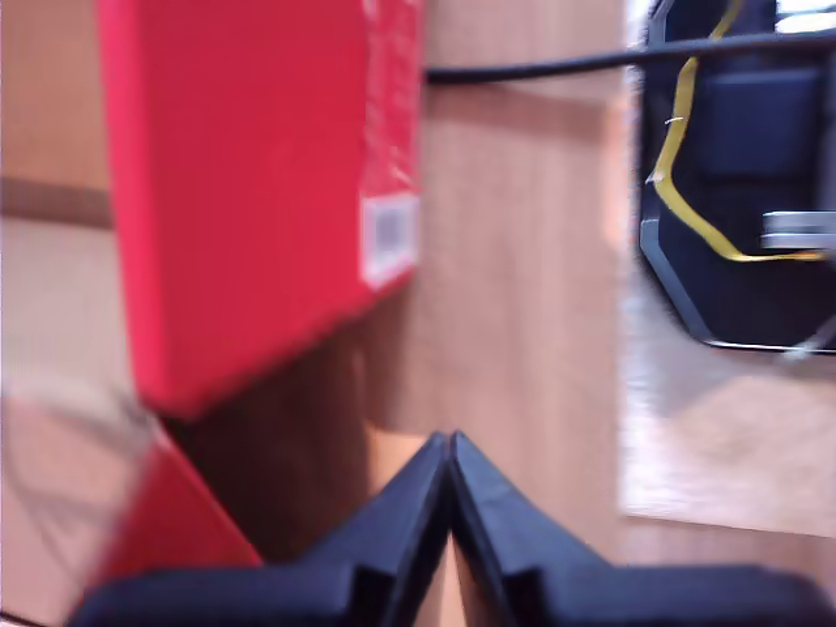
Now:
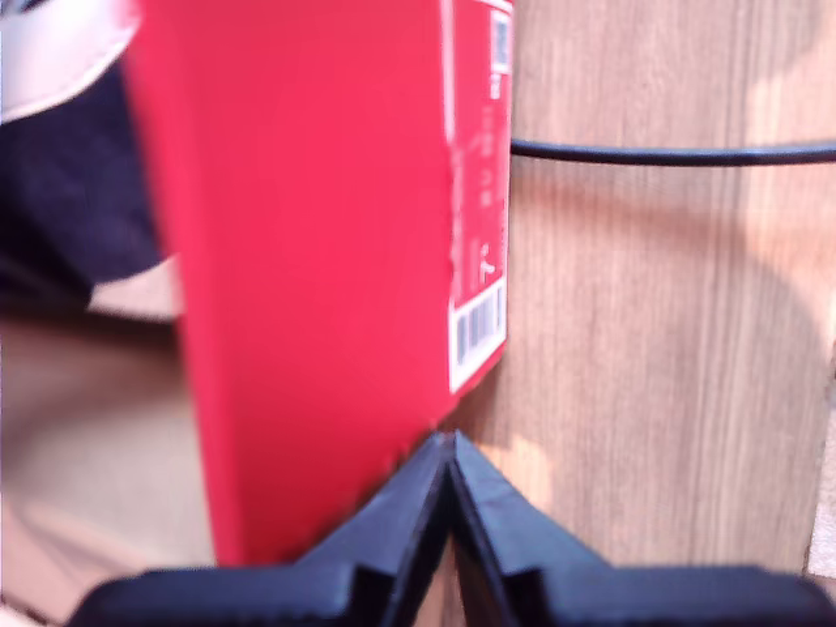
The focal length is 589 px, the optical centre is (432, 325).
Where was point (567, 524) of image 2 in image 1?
[424, 427]
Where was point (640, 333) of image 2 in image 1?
[473, 241]
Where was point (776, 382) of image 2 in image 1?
[582, 272]
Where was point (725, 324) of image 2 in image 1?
[539, 226]
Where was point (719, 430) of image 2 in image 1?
[541, 321]
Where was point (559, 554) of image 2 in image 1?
on the gripper
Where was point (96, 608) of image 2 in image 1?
on the gripper
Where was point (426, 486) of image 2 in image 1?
on the gripper
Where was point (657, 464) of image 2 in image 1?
[495, 359]
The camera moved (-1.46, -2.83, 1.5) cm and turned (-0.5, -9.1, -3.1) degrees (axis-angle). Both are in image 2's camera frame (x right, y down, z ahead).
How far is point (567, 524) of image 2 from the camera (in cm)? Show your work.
Same point in image 1: (424, 427)
Lens distortion: small
With the camera's turn undone = (424, 427) rotated by (0.5, 9.1, 3.1) degrees = (513, 425)
Disparity in y = 425 − 524 = -99 px
Pixels from centre = 425 − 325 = 100 px
Depth = (focal length × move down − pixels from centre × move ahead) / disparity = (589 × (-2.83) − 100 × 1.5) / (-99) = (-1666.87 − 150) / (-99) = -1816.87 / (-99) = 18.4 cm
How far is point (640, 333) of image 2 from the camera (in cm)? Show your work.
Same point in image 1: (473, 241)
Lens distortion: small
With the camera's turn undone = (473, 241) rotated by (0.5, 9.1, 3.1) degrees = (574, 239)
Disparity in y = 239 − 333 = -94 px
Pixels from centre = 239 − 325 = -86 px
Depth = (focal length × move down − pixels from centre × move ahead) / disparity = (589 × (-2.83) − (-86) × 1.5) / (-94) = (-1666.87 − (-129)) / (-94) = -1537.87 / (-94) = 16.4 cm
